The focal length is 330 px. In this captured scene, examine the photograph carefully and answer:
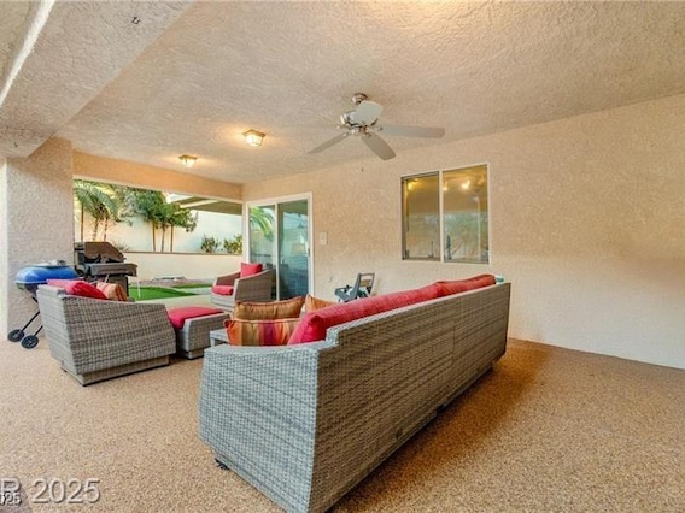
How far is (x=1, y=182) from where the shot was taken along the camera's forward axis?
13.3 feet

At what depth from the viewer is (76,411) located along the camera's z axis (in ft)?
7.24

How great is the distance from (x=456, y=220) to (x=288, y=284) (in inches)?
140

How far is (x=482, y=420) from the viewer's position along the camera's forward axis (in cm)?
213

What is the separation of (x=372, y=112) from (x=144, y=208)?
8709 millimetres

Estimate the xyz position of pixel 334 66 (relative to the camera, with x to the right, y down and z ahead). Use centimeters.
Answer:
(-6, -149, 259)

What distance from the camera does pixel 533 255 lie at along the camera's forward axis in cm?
389

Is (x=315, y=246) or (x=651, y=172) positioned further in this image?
(x=315, y=246)

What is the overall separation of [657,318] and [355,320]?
349cm

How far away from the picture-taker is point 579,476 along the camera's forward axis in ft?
5.31

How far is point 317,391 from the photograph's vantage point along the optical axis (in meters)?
1.20

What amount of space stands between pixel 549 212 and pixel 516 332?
4.88ft

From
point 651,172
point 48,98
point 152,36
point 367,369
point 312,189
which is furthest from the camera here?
point 312,189

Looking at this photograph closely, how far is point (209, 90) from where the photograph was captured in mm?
2974

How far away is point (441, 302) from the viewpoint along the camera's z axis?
196 centimetres

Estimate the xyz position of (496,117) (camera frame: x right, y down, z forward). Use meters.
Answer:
(1.69, -1.53, 3.62)

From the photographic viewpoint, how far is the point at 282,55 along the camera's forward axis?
2438 millimetres

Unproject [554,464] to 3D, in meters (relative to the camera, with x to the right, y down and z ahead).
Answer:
(1.09, 1.07, 1.70)

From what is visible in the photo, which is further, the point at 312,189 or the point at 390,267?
the point at 312,189

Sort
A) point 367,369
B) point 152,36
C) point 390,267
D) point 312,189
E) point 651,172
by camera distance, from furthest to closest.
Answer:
point 312,189 → point 390,267 → point 651,172 → point 152,36 → point 367,369

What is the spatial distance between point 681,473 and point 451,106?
3.16m

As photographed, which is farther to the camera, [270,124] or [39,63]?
[270,124]

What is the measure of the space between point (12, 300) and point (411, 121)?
16.9ft
